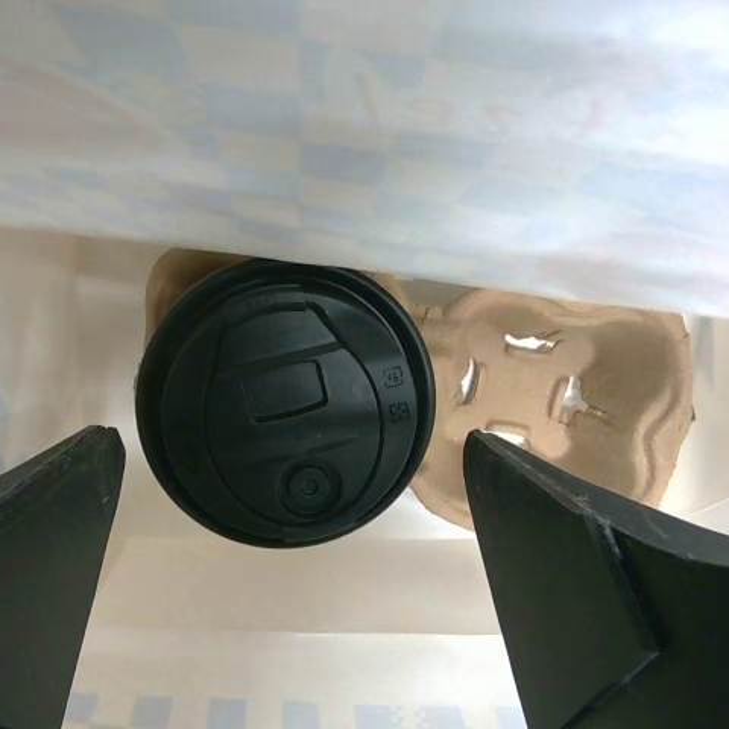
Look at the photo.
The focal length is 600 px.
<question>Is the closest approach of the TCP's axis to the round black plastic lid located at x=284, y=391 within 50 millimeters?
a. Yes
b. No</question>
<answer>a.</answer>
